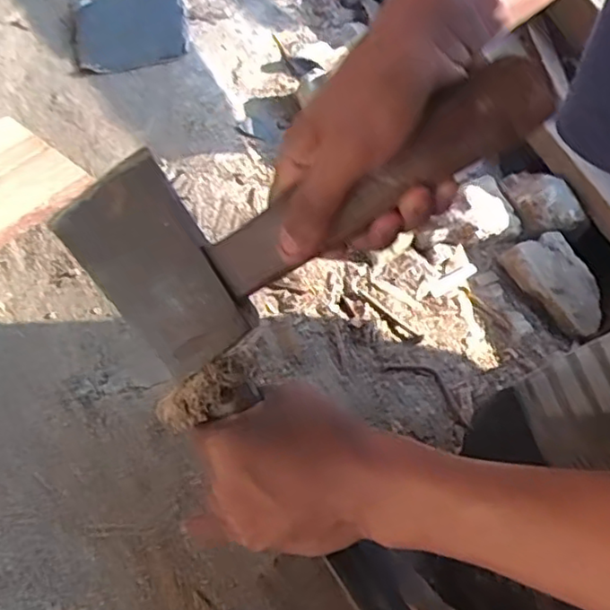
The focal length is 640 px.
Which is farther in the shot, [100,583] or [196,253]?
[100,583]

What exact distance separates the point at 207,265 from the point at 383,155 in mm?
104

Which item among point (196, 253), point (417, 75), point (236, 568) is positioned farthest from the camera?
point (236, 568)

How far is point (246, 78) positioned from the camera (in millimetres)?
646

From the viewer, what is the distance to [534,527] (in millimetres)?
251

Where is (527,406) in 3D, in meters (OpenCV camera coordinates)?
(0.131, 0.060, 0.378)

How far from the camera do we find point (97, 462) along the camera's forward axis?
1.407ft

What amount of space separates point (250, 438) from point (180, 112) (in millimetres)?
388

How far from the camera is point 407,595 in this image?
34.2cm

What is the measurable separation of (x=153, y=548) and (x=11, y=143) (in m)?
0.38

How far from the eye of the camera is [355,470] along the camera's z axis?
0.998 feet

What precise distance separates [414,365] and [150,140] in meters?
0.32

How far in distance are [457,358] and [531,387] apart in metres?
0.10

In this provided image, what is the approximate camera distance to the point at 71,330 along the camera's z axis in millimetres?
482

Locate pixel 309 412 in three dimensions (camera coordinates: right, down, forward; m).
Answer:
(0.003, 0.057, 0.342)

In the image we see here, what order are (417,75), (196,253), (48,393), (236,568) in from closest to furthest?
(417,75), (196,253), (236,568), (48,393)

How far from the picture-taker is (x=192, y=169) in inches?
22.46

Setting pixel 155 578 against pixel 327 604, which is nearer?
pixel 327 604

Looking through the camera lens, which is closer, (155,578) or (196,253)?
(196,253)

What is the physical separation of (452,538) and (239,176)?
15.26 inches

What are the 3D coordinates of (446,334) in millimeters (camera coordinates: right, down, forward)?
(109, 23, 495)

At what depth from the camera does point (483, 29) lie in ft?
0.96

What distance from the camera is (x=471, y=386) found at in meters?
0.47
